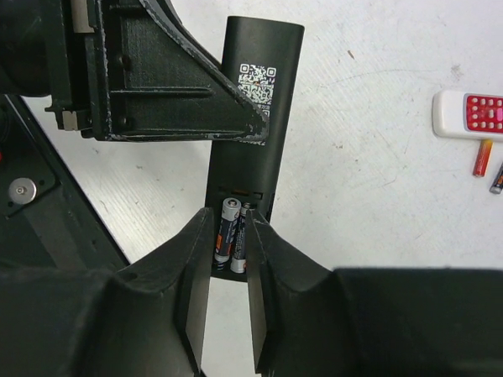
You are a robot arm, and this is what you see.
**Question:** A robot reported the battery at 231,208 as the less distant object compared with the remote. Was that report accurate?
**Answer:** yes

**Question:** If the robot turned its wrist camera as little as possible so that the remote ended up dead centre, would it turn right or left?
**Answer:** right

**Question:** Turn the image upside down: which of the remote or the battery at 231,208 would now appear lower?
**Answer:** the remote

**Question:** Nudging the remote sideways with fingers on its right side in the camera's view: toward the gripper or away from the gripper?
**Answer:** toward the gripper

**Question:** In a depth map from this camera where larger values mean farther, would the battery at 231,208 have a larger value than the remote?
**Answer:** no

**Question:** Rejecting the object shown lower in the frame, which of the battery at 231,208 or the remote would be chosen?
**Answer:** the remote

